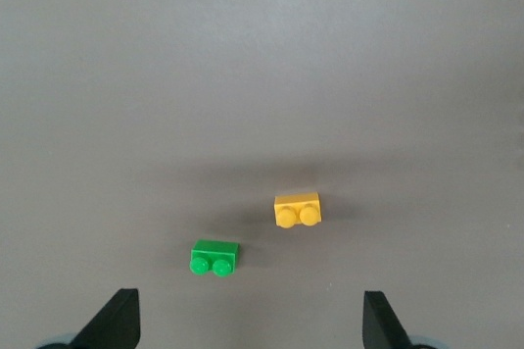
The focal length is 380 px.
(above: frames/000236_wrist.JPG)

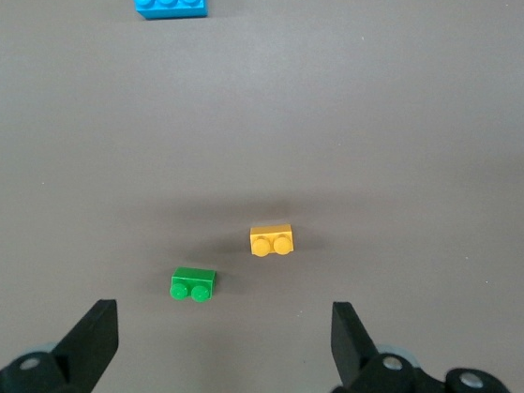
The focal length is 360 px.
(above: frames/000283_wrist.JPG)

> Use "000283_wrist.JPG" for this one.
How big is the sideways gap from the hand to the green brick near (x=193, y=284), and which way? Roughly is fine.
Probably 7 cm to the left.
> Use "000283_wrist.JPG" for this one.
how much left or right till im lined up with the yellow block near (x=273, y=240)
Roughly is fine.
Best guess: 4 cm to the right.
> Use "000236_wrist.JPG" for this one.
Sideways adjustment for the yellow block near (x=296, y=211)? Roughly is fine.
About 4 cm to the right, I think.
